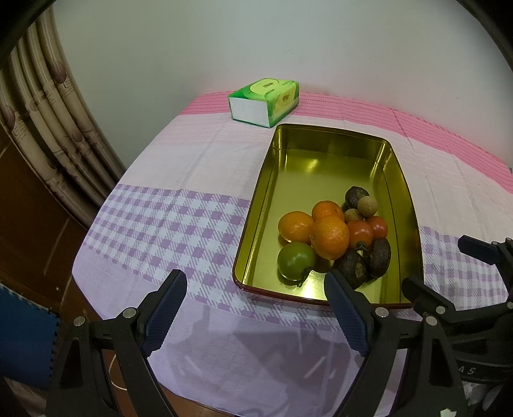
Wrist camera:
Input: The green tissue pack at pixel (264,102) needs to end up where the green tomato at pixel (296,257) is; how far left/right, up/down and forward/back should it go by the camera's axes? Give it in mm. Positive means left and down and forward.
Output: [-20, +240, -136]
Input: From the green tissue pack at pixel (264,102), in which camera directions and by how much does the gold tin at pixel (310,164) lie? Left/right, up/down, forward/back please. Give it in mm. Positive means left and down and forward.
Output: [-66, +125, -29]
Input: Can you confirm whether the green tomato at pixel (296,257) is narrower than 20 mm?
Output: No.
